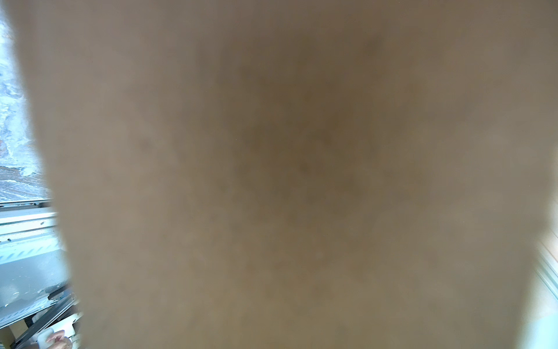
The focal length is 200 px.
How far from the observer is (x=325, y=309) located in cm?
5.9

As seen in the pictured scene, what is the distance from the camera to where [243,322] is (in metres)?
0.059

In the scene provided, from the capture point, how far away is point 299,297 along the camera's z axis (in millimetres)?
60

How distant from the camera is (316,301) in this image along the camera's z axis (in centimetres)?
6.0

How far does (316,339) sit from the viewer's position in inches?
2.31
